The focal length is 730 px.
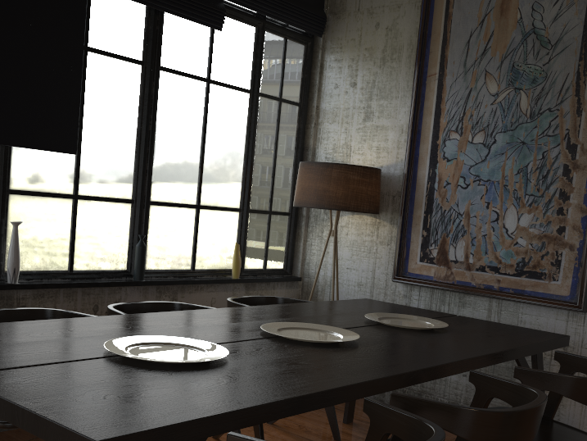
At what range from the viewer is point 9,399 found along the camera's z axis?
219 centimetres

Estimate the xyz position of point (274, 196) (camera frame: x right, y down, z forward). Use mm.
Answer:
(-177, -223, 6822)

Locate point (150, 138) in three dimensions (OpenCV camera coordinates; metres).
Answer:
(-1.10, -0.63, 5.60)

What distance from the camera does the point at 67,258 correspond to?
16.9 ft

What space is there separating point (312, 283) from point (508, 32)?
281cm

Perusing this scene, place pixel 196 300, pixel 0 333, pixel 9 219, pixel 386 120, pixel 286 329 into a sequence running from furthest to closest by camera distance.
pixel 386 120
pixel 196 300
pixel 9 219
pixel 286 329
pixel 0 333

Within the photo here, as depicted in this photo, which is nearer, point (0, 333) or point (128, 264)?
point (0, 333)

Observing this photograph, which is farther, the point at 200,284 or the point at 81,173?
the point at 200,284

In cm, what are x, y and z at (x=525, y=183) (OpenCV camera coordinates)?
(179, -28, 566)

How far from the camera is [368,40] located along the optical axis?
6.72m

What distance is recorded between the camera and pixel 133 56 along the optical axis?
5466 mm

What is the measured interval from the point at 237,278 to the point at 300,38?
232 cm

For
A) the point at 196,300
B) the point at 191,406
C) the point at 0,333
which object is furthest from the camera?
the point at 196,300

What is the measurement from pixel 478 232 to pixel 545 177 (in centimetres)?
67

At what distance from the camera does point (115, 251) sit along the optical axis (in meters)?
5.46

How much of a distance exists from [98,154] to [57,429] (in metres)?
3.53

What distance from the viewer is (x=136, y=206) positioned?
5569mm

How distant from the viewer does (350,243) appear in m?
6.74

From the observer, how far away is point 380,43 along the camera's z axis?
261 inches

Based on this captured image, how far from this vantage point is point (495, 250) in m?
5.78

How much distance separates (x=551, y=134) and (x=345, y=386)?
3.51 m

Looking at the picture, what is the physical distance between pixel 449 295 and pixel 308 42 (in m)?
2.73

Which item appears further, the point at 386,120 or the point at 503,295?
the point at 386,120
